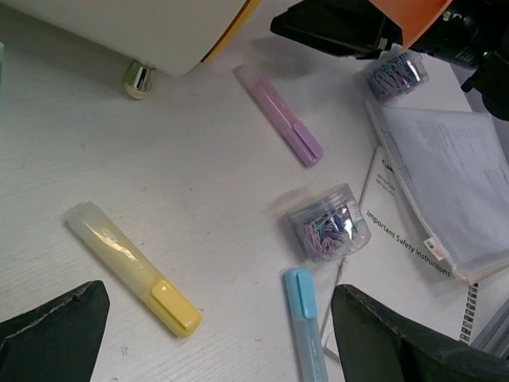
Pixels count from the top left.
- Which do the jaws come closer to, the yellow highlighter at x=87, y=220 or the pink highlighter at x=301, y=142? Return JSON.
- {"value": "yellow highlighter"}
